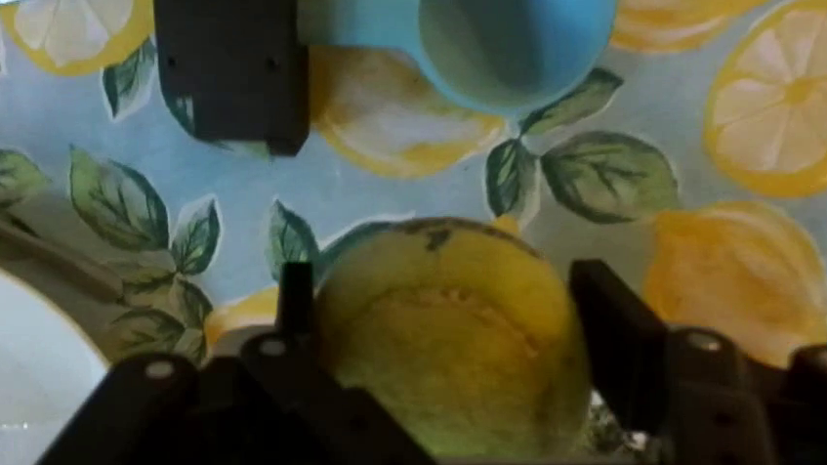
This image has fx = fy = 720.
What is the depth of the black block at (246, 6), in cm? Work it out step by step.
Physical span ~ 4.7 cm
Endpoints: (154, 7), (297, 6)
Span in the image = sqrt((297 - 154)**2 + (7 - 6)**2) = 143 px
Distance = focal length * physical span / span in the image = 720 * 4.7 / 143 = 23.7 cm
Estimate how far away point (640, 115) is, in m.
0.28
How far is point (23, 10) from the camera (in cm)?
28.7
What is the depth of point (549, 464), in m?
0.10
